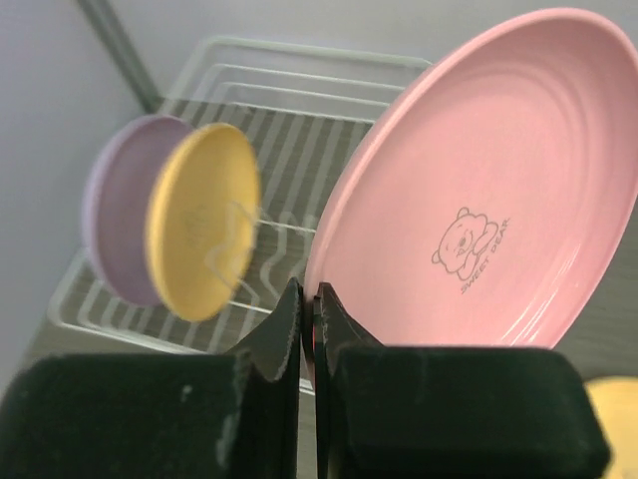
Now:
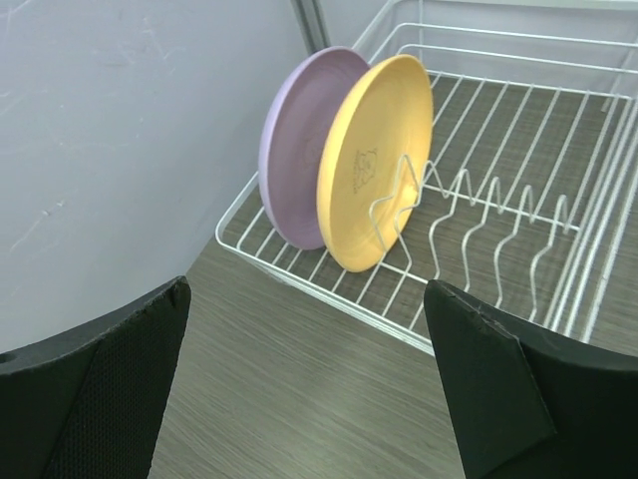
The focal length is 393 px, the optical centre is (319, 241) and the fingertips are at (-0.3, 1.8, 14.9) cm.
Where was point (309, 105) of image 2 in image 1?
[132, 171]
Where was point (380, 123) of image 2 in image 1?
[203, 182]
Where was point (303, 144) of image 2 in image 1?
[132, 207]
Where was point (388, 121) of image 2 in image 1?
[211, 178]
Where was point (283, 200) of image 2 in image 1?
[121, 265]
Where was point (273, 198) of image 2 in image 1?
[107, 267]
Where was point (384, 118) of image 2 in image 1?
[206, 177]
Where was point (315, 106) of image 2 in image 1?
[139, 169]
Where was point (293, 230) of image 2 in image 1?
[137, 291]
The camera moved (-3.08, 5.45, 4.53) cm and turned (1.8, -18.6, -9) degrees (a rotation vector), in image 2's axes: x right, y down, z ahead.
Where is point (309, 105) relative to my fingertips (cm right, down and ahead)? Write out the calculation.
Same point in image 1: (132, 171)
Lens distortion: small
With the camera's turn undone = (132, 171) rotated by (-1.8, 18.6, 9) degrees = (283, 173)
Shift in y = 173 - 105 = 68 px
Pixels from centre = 173 - 241 = -68 px
Depth = (focal length * move down - pixels from centre * move ahead) / shift = (393 * 5.45 - (-68) * 4.53) / 68 = (2141.85 - (-308.04)) / 68 = 2449.89 / 68 = 36.0 cm
Right of the camera = (x - centre x) * depth / focal length = (309 - 319) * 36.0 / 393 = -0.9 cm
Down from the camera = (y - centre y) * depth / focal length = (105 - 241) * 36.0 / 393 = -12.5 cm
Offset = (right, down, depth) - fingertips = (-0.9, -12.5, 36.0) - (-0.3, 1.8, 14.9) = (-0.6, -14.3, 21.1) cm
Would closing now pinch that exact spot? no
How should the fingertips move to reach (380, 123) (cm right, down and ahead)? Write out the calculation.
Same point in image 1: (203, 182)
Lens distortion: small
With the camera's turn undone = (203, 182) rotated by (-1.8, 18.6, 9) degrees = (343, 190)
Shift in y = 190 - 123 = 67 px
Pixels from centre = 190 - 241 = -51 px
Depth = (focal length * move down - pixels from centre * move ahead) / shift = (393 * 5.45 - (-51) * 4.53) / 67 = (2141.85 - (-231.03)) / 67 = 2372.88 / 67 = 35.4 cm
Right of the camera = (x - centre x) * depth / focal length = (380 - 319) * 35.4 / 393 = 5.5 cm
Down from the camera = (y - centre y) * depth / focal length = (123 - 241) * 35.4 / 393 = -10.6 cm
Offset = (right, down, depth) - fingertips = (5.5, -10.6, 35.4) - (-0.3, 1.8, 14.9) = (5.8, -12.4, 20.5) cm
Would closing now pinch that exact spot? no
